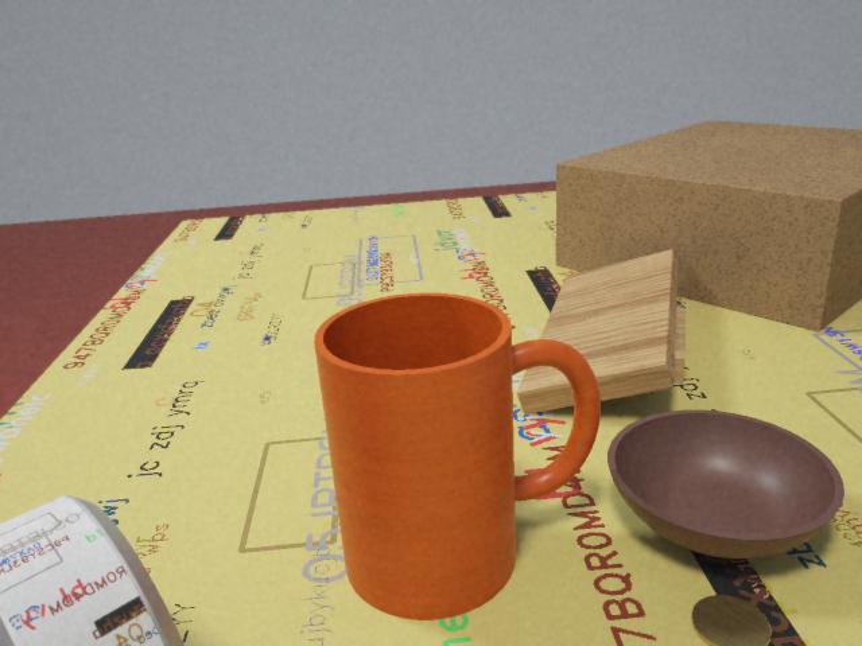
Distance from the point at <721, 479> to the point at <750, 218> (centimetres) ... 21.1
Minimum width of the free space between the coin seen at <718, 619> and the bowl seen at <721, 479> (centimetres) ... 1.3
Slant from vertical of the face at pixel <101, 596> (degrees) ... 56
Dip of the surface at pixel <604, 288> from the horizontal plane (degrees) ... 18
